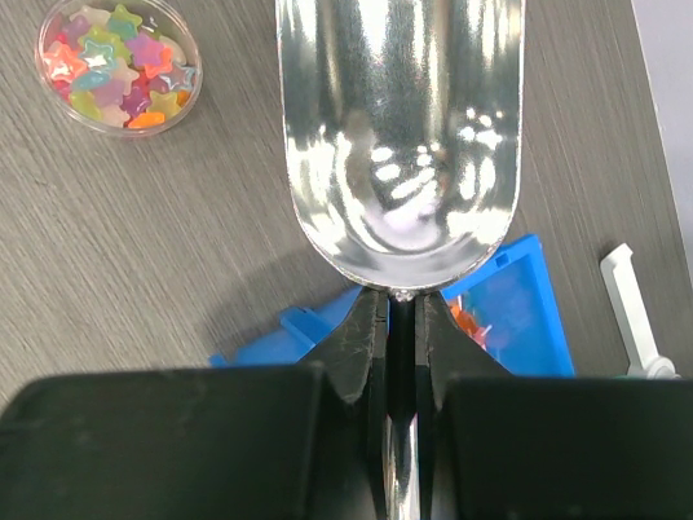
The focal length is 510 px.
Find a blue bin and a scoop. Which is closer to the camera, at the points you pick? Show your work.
Blue bin: at (510, 295), depth ≈ 42.0 cm
Scoop: at (401, 14), depth ≈ 12.0 cm
Depths: 12.0 < 42.0
Closer to the camera: scoop
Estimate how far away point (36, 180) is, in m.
0.32
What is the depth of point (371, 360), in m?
0.09
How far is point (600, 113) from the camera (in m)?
0.55
